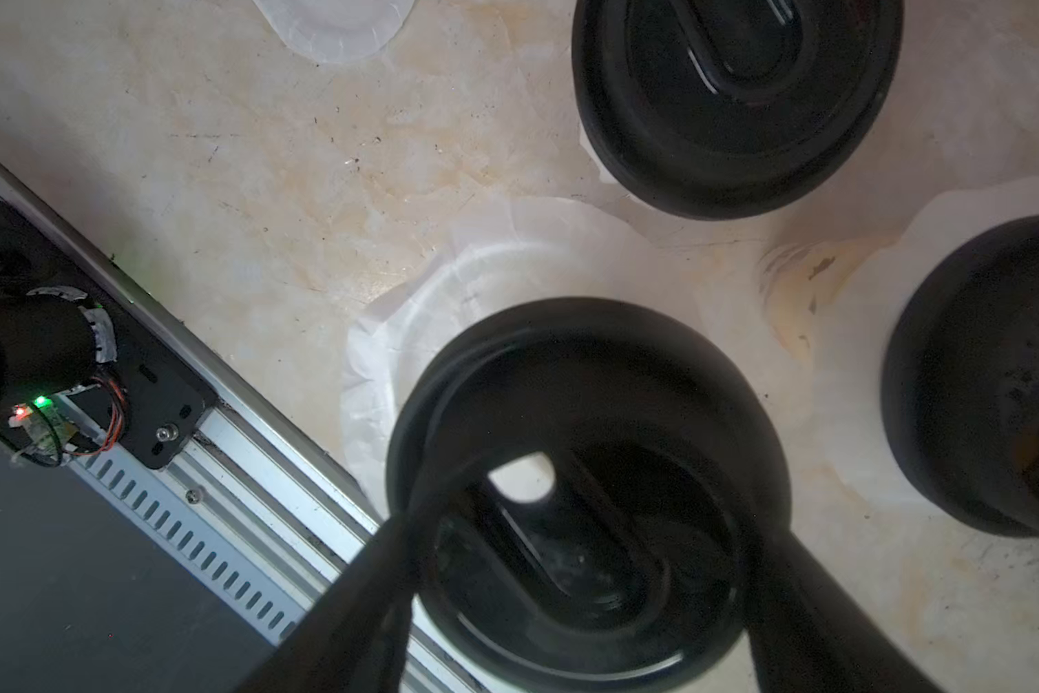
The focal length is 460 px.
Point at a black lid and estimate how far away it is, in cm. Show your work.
Location: (732, 81)
Edge pixels: (573, 52), (898, 52)
Size in pixels = 898 − 573 = 325 px
Real size ≈ 8.3 cm
Distance from the camera = focal length × real size / size in pixels = 460 × 8.3 / 325 = 11.7 cm
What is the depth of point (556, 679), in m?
0.10
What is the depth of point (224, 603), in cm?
34.8
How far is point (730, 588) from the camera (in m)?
0.09
